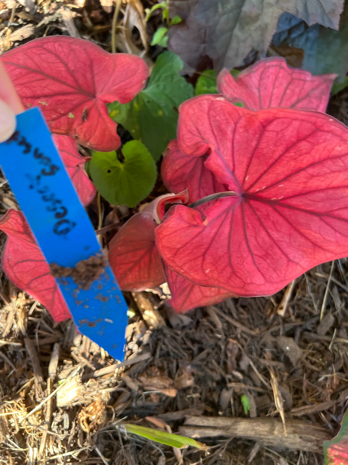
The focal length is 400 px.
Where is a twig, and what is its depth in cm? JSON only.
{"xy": [326, 292], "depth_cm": 32.6}
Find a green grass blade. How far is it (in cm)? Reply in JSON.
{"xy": [163, 437], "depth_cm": 28.1}
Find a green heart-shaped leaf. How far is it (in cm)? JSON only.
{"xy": [155, 105], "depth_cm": 28.6}
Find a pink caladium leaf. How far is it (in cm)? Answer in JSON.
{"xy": [76, 85], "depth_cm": 24.3}
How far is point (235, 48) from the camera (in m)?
0.28
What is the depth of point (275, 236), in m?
0.22
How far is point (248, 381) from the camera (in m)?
0.31
